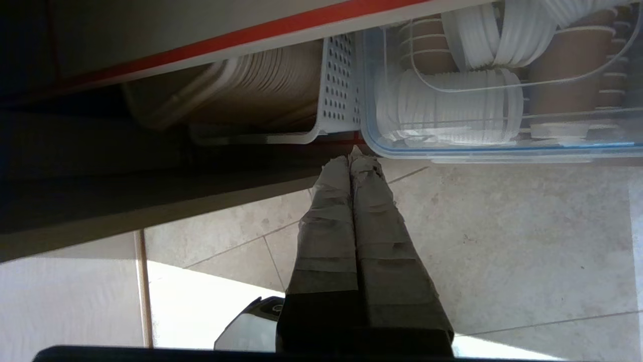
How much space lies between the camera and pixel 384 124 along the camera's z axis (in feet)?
1.21

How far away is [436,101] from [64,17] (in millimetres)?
368

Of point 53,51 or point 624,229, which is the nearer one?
point 53,51

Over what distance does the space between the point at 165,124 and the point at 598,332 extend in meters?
0.73

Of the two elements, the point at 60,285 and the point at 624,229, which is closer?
the point at 624,229

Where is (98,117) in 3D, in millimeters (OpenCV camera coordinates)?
(-387, -111, 552)

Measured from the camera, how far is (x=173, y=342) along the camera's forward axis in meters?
1.12

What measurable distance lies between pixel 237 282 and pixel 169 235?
324 mm

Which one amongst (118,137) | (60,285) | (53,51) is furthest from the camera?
(60,285)

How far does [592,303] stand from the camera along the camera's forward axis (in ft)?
1.71

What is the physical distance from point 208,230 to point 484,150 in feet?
2.80

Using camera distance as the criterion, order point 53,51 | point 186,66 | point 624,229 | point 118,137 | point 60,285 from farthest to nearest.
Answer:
point 60,285 → point 118,137 → point 624,229 → point 53,51 → point 186,66

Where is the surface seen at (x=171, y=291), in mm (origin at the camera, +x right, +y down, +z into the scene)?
(-523, 376, 1108)

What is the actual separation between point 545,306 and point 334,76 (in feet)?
1.73

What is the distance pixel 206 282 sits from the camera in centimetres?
101.3

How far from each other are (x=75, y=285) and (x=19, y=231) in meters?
1.04

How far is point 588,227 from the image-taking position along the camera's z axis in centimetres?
51.7

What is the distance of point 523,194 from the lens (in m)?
0.56

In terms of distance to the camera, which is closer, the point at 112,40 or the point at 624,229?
the point at 112,40

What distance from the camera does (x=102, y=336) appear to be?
1.06 m

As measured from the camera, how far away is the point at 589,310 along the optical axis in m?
0.52

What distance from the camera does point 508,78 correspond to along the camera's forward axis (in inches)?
12.68

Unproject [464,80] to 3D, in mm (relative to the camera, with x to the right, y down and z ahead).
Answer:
(147, -106, 336)
